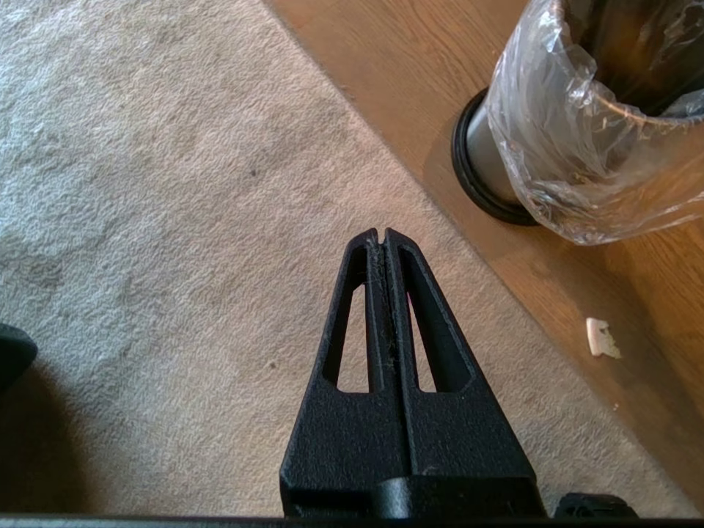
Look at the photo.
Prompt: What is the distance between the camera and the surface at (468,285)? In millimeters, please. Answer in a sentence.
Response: The camera's distance to the surface at (468,285) comes out to 710 millimeters.

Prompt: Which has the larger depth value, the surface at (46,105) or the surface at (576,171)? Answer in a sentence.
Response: Between the surface at (46,105) and the surface at (576,171), the one lying at greater depth is the surface at (46,105).

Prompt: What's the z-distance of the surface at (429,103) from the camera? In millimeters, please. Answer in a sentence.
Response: From the lens, the surface at (429,103) is about 773 millimeters away.

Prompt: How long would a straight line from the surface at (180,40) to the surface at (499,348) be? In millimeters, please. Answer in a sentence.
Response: The straight-line distance between the surface at (180,40) and the surface at (499,348) is 690 millimeters.

